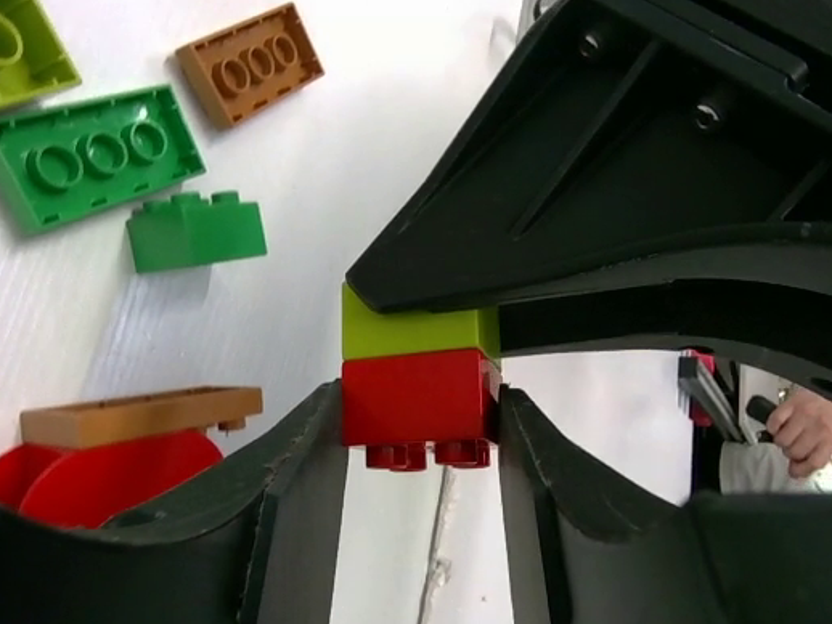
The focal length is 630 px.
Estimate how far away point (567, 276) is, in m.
0.124
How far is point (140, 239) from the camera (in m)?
0.211
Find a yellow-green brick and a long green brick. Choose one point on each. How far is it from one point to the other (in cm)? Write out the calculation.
Yellow-green brick: at (371, 336), depth ≈ 14.0 cm
Long green brick: at (68, 162), depth ≈ 19.1 cm
Difference in the image plane ≈ 11.2 cm
Depth difference = 19.1 - 14.0 = 5.1 cm
Distance = √(difference in the image plane² + depth difference²) = √(11.2² + 5.1²) = 12.3 cm
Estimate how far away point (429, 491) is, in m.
0.353
